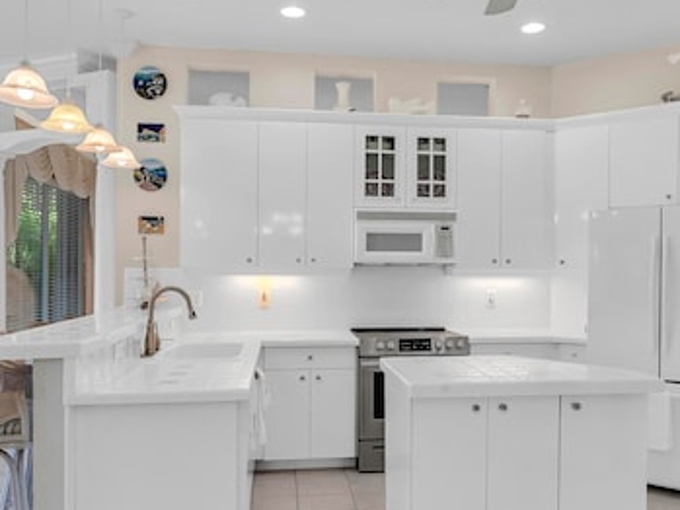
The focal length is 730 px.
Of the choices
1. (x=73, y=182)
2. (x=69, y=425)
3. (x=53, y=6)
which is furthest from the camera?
(x=73, y=182)

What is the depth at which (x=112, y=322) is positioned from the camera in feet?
12.0

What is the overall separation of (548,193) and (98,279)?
3270mm

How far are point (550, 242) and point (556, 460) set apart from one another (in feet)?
8.81

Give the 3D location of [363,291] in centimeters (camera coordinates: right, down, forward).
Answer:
(18, 27, 548)

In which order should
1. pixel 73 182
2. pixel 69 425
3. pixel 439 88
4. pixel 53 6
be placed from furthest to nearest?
pixel 73 182 → pixel 439 88 → pixel 53 6 → pixel 69 425

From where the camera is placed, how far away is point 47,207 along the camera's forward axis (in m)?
7.27

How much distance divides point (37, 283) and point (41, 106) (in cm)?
418

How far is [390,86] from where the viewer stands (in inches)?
216

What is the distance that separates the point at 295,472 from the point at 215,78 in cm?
289

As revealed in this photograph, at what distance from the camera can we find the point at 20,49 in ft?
18.4

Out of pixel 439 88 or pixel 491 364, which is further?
pixel 439 88

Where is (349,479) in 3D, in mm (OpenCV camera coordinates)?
(70, 1454, 4687)

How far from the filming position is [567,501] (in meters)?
2.87

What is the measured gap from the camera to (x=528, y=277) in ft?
18.2

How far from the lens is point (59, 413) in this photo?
277 centimetres

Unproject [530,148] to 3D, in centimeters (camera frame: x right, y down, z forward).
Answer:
(141, -78, 527)

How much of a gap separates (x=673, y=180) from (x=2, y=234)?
5.00 metres

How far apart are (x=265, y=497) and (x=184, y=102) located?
2774 millimetres

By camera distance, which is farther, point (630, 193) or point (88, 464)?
point (630, 193)

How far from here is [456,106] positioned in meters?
5.70

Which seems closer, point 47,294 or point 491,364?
point 491,364

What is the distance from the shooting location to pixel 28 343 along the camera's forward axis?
273cm
